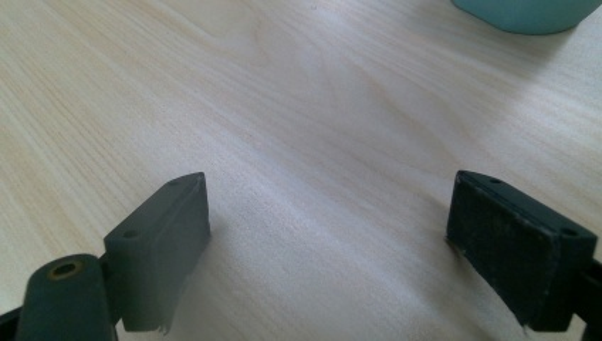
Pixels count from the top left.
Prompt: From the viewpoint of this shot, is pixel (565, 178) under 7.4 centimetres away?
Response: no

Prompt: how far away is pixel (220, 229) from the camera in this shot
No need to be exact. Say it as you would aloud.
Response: ten centimetres

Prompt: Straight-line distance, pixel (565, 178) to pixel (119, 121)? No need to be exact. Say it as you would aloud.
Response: seventeen centimetres

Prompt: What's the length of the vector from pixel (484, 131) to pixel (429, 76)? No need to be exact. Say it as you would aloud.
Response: three centimetres

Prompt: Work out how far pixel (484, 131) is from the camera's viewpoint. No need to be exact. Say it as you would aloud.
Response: twelve centimetres

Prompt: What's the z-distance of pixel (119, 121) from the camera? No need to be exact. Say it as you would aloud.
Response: thirteen centimetres

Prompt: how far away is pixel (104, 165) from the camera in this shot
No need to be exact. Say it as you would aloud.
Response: twelve centimetres

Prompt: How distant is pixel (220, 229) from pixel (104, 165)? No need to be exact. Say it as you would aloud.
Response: five centimetres

